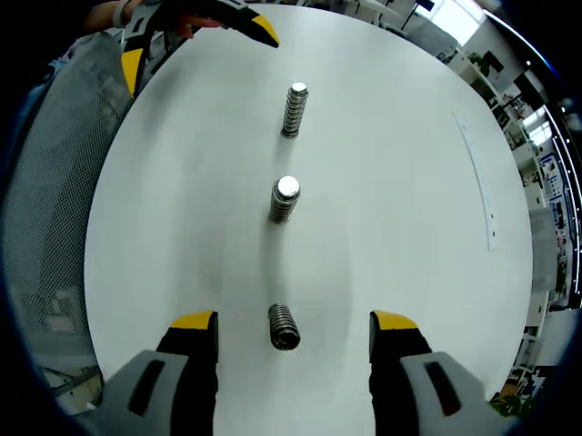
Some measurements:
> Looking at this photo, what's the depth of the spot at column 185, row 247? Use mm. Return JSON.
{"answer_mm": 139}
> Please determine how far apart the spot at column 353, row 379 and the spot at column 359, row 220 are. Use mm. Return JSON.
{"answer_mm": 157}
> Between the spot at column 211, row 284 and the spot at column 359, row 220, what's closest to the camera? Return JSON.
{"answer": "spot at column 211, row 284"}
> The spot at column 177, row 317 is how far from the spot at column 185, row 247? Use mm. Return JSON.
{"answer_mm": 62}
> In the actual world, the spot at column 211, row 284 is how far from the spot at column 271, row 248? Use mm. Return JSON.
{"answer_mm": 57}
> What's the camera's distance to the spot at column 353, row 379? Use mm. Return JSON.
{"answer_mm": 135}
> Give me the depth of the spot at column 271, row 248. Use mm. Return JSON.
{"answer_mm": 150}
